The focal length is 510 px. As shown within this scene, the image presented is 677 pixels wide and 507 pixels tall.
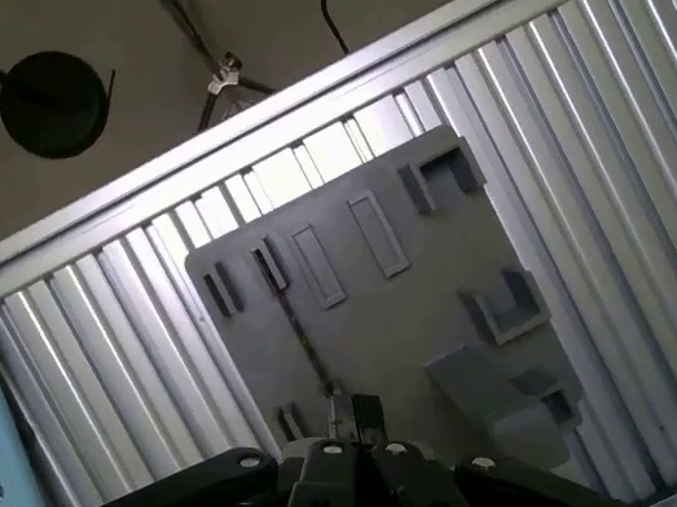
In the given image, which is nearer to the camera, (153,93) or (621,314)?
(621,314)

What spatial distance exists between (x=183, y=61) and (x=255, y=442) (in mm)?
987

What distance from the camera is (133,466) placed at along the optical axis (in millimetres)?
355

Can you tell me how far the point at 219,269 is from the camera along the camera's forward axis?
1.119ft

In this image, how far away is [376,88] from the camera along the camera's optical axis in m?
0.354

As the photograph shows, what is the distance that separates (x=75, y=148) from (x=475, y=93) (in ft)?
3.350

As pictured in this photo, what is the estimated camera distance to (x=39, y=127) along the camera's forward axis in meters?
1.093

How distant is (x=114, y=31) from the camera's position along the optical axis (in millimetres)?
1107

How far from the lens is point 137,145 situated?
1124 mm

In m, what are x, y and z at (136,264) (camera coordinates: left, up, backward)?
(0.142, -0.008, -0.350)

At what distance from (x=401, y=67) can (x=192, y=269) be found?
0.200 meters

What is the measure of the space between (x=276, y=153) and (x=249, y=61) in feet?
2.813

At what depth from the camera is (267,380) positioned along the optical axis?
0.350 meters

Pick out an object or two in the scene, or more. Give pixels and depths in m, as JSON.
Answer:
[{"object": "ram", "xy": [299, 330], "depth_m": 0.348}]

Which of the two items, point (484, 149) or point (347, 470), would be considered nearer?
point (347, 470)

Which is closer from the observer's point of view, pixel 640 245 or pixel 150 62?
pixel 640 245

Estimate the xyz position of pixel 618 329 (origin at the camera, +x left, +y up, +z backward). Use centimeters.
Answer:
(-19.6, -5.3, -36.8)

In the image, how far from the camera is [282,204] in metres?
0.348
